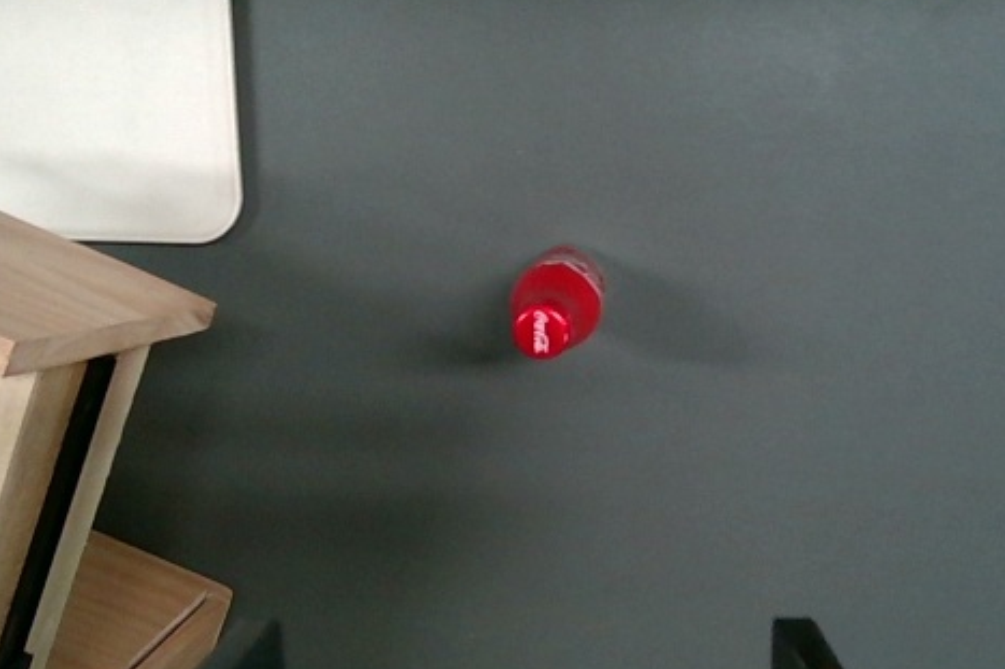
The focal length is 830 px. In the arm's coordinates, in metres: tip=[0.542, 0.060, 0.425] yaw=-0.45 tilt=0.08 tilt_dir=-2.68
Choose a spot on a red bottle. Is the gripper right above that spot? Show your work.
Red bottle: pixel (554, 306)
Spot straight below the gripper: (592, 304)
Offset right in the picture ~ -0.013 m
Offset up in the picture ~ 0.025 m
Picture right, in the arm's axes = (cos(yaw), sin(yaw)) = (cos(-0.45), sin(-0.45)) = (0.900, -0.435)
Picture up, in the arm's axes = (-sin(yaw), cos(yaw)) = (0.435, 0.900)
Move = offset right * picture right + offset up * picture up = -0.013 * (0.900, -0.435) + 0.025 * (0.435, 0.900) = (-0.001, 0.028) m
New position = tip + move = (0.542, 0.060) + (-0.001, 0.028) = (0.541, 0.088) m
Distance to move = sqrt((-0.001)**2 + 0.028**2) = 0.028 m
Lined up (within 0.02 m)? 0.028 >= 0.02, so no
